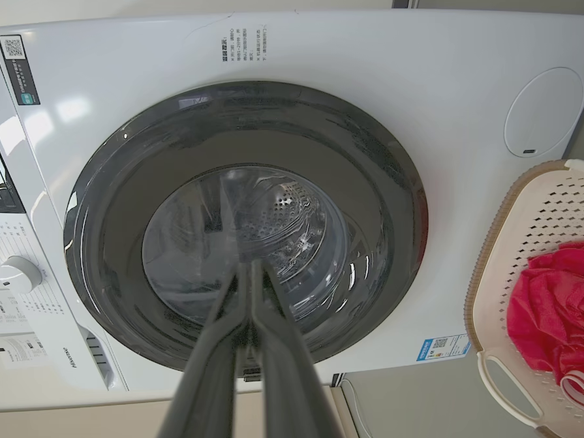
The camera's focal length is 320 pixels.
Determine whether the surface at x=116, y=215 or the basket seen at x=553, y=217 is closer to the camera. The surface at x=116, y=215
What's the camera's distance to the surface at x=415, y=42? Round it. 36 centimetres
Which is farther out, the surface at x=224, y=145 or the surface at x=535, y=150? The surface at x=535, y=150
Is the surface at x=321, y=78 more than 60 centimetres from where the picture was taken? (yes/no) No
